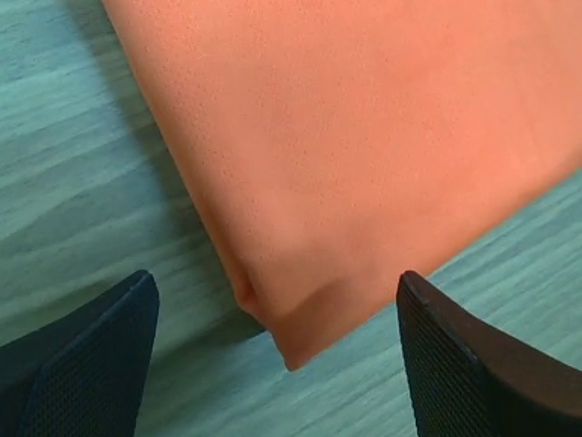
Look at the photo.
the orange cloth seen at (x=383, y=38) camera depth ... 17 cm.
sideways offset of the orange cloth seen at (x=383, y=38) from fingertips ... Right 3 cm.
